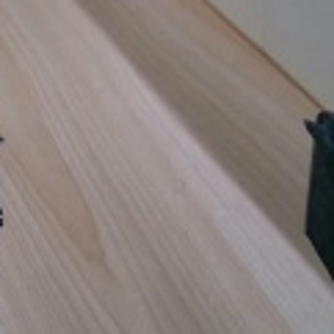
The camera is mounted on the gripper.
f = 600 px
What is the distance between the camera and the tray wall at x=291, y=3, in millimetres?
The camera is 194 millimetres from the tray wall at x=291, y=3.

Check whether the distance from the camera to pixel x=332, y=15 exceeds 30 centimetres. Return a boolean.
false

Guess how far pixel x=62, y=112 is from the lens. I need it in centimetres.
The depth is 22.9 centimetres.

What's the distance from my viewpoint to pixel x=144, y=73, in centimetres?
23.6 centimetres, roughly.

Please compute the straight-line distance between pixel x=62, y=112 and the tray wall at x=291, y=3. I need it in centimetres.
Looks like 9.3 centimetres.

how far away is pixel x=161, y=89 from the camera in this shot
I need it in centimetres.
23.2 centimetres from the camera.

